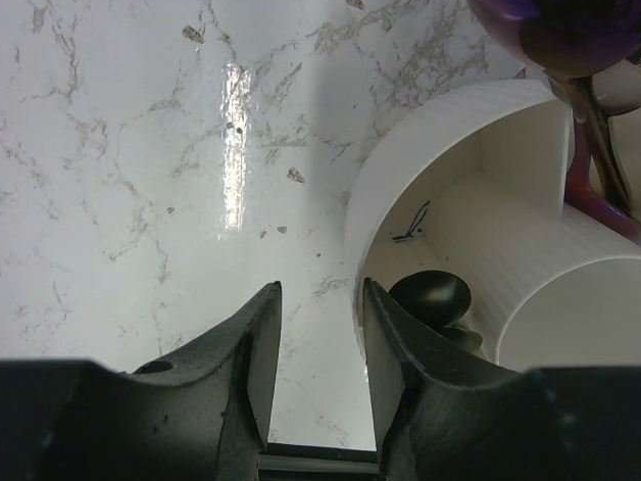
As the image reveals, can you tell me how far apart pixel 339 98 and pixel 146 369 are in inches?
6.74

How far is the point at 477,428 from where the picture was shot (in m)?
0.048

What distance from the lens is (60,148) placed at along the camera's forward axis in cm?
21.7

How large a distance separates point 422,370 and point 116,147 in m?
0.207

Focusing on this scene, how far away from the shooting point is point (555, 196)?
14.7 centimetres

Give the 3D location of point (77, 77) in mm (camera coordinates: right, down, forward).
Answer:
(-123, -82, 202)

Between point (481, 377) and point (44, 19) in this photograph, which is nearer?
point (481, 377)

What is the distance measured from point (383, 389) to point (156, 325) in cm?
20.9

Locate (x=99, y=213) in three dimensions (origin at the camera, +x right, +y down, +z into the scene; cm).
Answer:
(-12.8, -1.5, 23.2)

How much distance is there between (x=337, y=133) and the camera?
0.704 ft

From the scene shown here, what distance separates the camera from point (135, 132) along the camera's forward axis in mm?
213

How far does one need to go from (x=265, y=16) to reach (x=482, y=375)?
0.614ft

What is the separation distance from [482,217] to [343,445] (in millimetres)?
229

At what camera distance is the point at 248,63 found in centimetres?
20.0

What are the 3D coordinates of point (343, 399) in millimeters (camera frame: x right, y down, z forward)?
(17, 118, 296)

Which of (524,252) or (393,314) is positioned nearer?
(393,314)

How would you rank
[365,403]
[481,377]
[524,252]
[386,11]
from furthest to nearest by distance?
[365,403], [386,11], [524,252], [481,377]

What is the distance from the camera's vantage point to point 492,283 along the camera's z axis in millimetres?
146

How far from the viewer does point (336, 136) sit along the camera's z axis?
0.707 ft

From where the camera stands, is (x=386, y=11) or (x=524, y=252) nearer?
(x=524, y=252)

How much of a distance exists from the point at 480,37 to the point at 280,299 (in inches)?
6.41

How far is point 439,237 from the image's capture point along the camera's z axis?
202mm

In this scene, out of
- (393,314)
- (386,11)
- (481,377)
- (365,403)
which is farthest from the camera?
(365,403)
